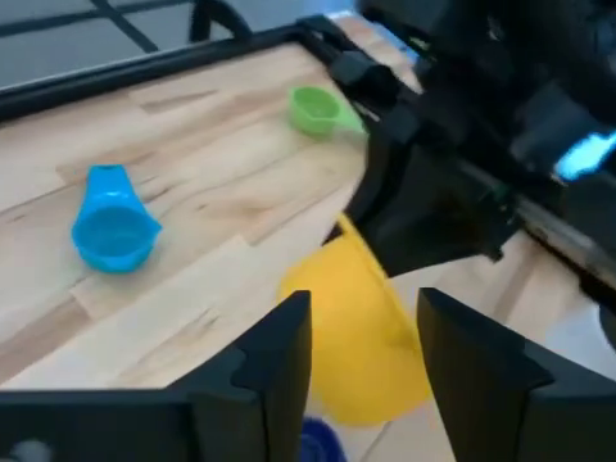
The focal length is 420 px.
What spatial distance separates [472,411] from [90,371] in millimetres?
310

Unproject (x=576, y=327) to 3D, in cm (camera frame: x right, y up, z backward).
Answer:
(33.5, -12.1, -49.8)

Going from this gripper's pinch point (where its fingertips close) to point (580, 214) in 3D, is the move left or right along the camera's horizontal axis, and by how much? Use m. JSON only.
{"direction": "right", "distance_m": 0.072}

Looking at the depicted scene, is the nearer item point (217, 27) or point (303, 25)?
point (217, 27)

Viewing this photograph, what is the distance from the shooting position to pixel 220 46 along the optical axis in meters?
0.627

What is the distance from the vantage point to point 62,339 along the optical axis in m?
0.316

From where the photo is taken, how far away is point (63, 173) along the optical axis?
1.354 feet

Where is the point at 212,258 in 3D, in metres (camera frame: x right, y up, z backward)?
(-0.092, -0.027, -0.405)

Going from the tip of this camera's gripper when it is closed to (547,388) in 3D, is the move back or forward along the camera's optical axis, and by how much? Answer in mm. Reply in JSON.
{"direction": "back", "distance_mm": 53}

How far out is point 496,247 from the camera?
0.581ft

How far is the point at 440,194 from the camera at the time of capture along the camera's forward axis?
17.2 cm

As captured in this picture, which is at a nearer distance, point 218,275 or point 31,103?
point 218,275

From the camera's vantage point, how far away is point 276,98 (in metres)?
0.620

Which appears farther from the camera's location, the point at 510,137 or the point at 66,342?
the point at 66,342

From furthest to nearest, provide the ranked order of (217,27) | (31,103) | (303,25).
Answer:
1. (303,25)
2. (217,27)
3. (31,103)

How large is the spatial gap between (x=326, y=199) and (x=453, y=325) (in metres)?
0.434

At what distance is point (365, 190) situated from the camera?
0.638 feet

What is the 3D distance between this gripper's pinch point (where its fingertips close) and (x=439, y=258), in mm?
87

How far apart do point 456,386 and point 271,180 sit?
437mm

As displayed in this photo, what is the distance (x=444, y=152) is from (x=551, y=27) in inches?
2.28

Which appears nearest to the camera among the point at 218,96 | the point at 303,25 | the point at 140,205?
the point at 140,205

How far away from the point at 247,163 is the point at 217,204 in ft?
0.268

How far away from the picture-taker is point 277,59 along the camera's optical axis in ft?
2.273

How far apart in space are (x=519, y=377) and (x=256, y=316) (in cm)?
33.4

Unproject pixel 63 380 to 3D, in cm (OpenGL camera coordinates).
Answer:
(-17.4, -10.6, -29.9)

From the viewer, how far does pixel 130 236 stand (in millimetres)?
368

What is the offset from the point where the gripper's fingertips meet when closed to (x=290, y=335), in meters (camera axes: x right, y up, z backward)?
(-0.018, 0.001, 0.032)
